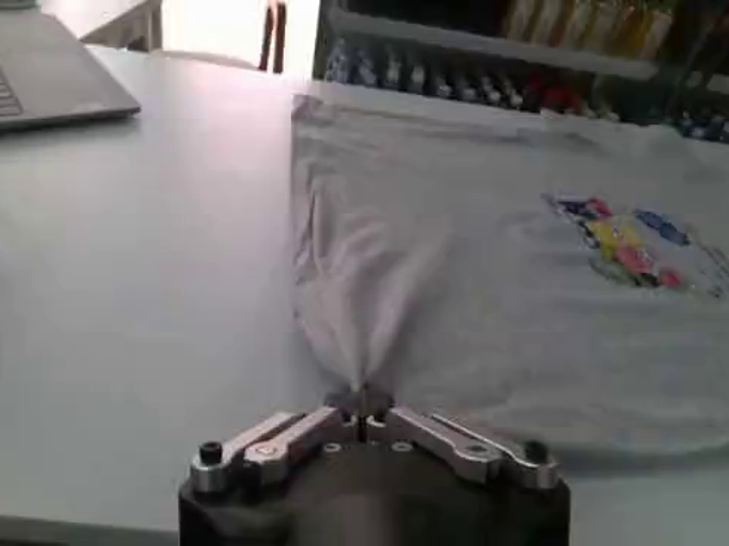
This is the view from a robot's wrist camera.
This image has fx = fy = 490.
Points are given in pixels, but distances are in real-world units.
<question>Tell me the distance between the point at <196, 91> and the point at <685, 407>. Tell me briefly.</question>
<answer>About 55.5 cm.</answer>
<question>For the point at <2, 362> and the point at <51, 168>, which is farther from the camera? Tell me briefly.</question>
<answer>It would be the point at <51, 168>.</answer>
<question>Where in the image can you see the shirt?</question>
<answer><520, 313></answer>
